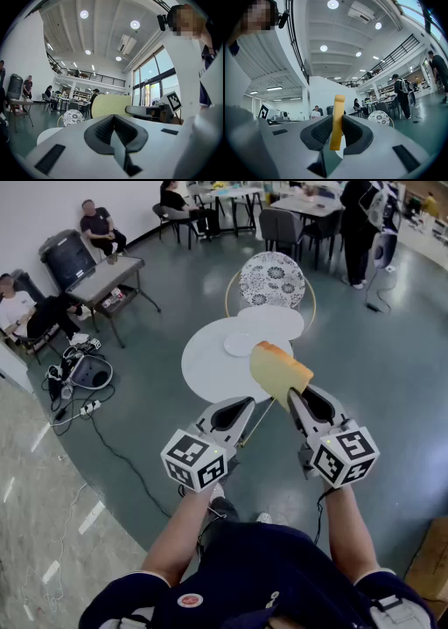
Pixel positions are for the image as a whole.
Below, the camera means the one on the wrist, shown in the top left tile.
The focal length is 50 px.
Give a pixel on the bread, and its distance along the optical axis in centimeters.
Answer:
[110,106], 18.0 centimeters

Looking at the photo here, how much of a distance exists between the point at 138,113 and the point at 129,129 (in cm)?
10.1

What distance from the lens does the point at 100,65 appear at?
5167 mm

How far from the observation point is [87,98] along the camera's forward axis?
4728 mm

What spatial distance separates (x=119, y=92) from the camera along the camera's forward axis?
5960 millimetres

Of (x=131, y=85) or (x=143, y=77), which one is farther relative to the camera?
(x=131, y=85)

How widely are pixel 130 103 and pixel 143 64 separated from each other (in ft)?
15.704

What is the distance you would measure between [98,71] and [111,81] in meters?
1.891

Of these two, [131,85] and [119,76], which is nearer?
[131,85]

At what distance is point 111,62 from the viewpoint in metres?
5.445

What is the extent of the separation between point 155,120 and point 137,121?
4.75 inches

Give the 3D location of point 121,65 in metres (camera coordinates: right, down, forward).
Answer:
(1.128, -2.775, 5.731)

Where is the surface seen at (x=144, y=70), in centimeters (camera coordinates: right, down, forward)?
(253.7, -142.5, 357.9)

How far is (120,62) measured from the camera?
211.88 inches

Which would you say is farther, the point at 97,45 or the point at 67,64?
the point at 67,64

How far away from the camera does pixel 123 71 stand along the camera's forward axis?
18.670 feet

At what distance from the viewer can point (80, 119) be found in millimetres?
867

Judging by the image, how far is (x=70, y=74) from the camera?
460.5cm
